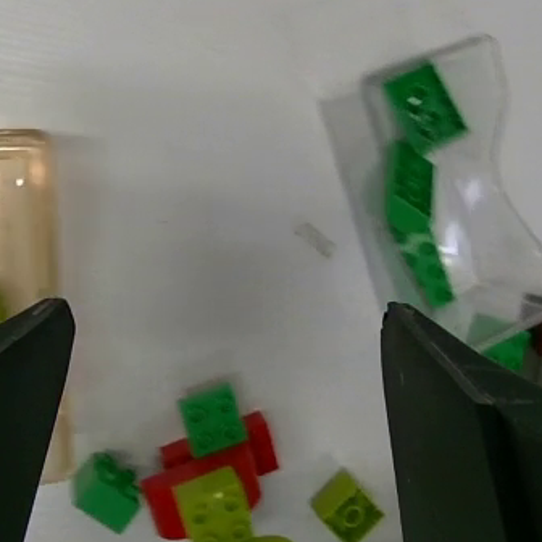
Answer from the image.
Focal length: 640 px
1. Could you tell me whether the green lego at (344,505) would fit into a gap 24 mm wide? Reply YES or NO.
NO
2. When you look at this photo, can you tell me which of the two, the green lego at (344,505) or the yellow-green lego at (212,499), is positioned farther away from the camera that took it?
the green lego
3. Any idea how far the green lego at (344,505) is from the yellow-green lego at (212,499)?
4.5 in
